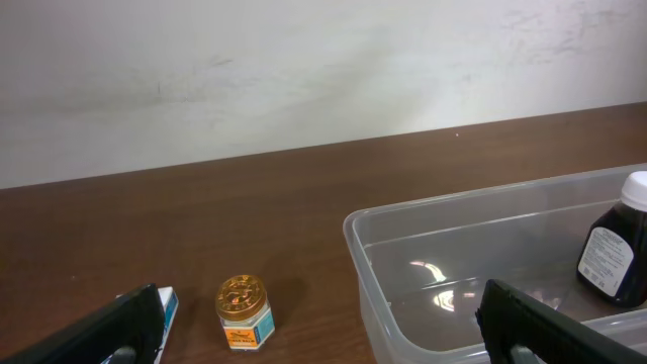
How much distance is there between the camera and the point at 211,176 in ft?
1.808

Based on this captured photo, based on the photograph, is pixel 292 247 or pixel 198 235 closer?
pixel 292 247

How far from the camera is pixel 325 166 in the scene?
55.8 cm

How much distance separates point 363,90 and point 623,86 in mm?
588

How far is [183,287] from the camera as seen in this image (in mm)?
335

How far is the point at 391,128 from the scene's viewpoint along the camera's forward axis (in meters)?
0.649

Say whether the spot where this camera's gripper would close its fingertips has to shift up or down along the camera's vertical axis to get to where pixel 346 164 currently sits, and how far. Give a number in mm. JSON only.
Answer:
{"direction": "up", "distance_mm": 65}

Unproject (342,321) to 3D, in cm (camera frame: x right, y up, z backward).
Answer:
(1.5, -12.1, -28.7)

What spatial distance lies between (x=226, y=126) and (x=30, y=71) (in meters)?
0.295

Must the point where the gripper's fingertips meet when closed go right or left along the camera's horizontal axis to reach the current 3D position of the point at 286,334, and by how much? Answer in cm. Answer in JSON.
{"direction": "left", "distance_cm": 3.2}

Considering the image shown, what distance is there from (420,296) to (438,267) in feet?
0.106

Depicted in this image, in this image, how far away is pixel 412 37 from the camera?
1.893ft

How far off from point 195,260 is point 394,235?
0.231 meters

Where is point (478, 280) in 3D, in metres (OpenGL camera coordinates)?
(0.149, -0.094, -0.315)

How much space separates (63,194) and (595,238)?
27.72 inches

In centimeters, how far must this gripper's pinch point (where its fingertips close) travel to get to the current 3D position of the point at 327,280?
24.4

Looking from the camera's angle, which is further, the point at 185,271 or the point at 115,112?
the point at 115,112

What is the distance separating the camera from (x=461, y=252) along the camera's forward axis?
0.972 feet

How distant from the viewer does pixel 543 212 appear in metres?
0.294

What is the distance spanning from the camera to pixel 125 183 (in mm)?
549

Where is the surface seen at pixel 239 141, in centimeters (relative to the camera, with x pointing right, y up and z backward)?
(-15.7, 7.7, -60.3)

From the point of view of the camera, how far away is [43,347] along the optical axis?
61mm

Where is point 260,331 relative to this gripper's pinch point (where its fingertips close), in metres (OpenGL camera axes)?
(-0.050, -0.084, -0.164)

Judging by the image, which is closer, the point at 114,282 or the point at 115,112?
the point at 114,282

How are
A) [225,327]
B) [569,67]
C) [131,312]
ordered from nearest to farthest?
[131,312] → [225,327] → [569,67]

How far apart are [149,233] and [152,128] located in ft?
0.738

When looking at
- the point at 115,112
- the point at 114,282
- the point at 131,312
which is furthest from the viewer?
the point at 115,112
